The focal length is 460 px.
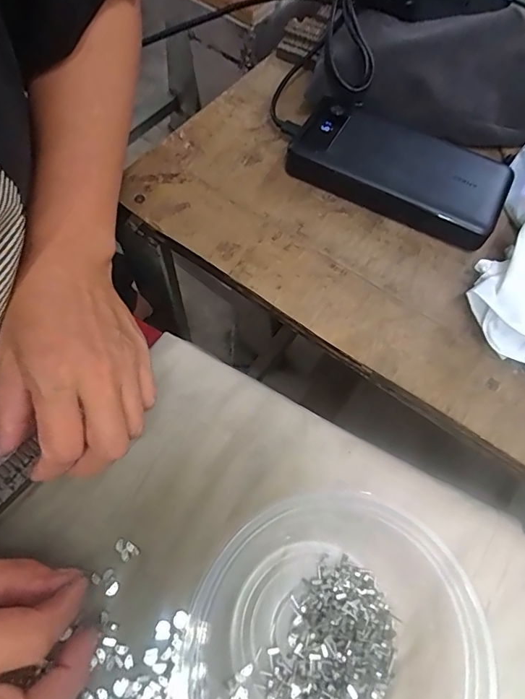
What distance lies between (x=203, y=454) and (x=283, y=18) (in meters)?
0.507

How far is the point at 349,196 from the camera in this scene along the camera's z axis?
329 millimetres

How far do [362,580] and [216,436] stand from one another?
117 mm

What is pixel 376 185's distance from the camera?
31.2cm

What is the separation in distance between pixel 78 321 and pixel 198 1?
0.469m

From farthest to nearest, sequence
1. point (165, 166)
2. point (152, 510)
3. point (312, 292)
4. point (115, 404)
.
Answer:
point (165, 166) > point (312, 292) > point (152, 510) > point (115, 404)

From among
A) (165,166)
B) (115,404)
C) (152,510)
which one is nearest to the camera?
(115,404)

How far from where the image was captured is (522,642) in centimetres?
25.7

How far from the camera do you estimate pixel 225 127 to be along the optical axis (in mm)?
361

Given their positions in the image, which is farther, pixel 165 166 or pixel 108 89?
pixel 165 166

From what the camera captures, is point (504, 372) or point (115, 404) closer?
point (115, 404)

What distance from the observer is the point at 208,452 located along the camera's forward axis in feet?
0.945

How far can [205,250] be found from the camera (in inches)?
12.28

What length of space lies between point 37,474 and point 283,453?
0.444 ft

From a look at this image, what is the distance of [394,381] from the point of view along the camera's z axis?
0.923 feet

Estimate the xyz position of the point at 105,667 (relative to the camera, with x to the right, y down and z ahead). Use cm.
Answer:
(-7.7, 15.7, 24.0)

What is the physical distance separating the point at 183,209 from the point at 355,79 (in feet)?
0.527

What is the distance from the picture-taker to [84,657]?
8.46 inches

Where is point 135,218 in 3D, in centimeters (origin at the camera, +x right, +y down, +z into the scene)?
(-9.2, -9.6, 32.9)

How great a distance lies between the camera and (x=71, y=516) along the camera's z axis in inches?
10.70

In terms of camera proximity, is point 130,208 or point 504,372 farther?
point 130,208

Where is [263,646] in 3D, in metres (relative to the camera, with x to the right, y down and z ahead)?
(0.001, 0.155, 0.251)

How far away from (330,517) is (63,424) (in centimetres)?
15.4
